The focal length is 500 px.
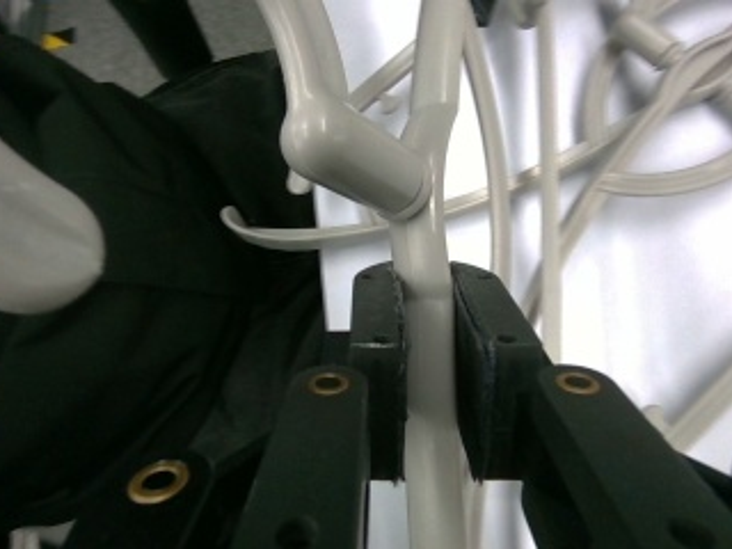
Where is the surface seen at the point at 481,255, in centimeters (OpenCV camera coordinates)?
(5.2, -0.9, 22.1)

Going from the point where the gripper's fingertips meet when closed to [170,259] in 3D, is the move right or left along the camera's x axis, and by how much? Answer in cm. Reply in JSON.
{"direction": "left", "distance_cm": 12.6}

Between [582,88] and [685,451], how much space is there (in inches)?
6.39

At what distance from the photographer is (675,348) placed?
0.643 ft

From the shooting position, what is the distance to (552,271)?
211mm

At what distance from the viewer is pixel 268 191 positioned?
0.374 meters

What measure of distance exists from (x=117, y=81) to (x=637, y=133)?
120.9cm

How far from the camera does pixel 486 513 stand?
0.643ft

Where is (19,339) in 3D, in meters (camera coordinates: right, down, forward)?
(-0.169, 0.032, 0.245)

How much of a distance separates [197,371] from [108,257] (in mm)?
89

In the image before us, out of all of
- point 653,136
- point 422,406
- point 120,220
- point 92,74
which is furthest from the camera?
point 92,74

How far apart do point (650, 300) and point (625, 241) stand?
2.7cm

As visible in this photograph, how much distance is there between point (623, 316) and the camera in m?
0.203

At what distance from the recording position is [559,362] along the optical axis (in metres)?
0.203

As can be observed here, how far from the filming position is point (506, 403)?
7.5 centimetres

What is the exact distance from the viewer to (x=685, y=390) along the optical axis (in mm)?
192

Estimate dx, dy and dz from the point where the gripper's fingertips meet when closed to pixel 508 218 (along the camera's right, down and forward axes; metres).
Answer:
(0.051, -0.031, 0.104)

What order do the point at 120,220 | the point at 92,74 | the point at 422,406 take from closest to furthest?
1. the point at 422,406
2. the point at 120,220
3. the point at 92,74

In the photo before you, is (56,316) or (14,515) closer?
(56,316)

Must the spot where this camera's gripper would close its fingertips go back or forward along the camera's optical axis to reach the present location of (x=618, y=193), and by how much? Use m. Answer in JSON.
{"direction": "forward", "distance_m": 0.087}

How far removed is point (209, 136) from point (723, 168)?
331 mm

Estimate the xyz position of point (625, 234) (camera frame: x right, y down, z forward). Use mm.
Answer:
(112, -17, 210)

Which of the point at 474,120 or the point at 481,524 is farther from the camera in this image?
the point at 474,120

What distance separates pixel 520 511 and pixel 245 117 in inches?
12.89

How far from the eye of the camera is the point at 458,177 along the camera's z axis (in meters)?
0.233

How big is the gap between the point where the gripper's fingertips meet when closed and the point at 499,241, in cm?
11.5

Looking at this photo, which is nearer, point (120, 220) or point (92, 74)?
point (120, 220)
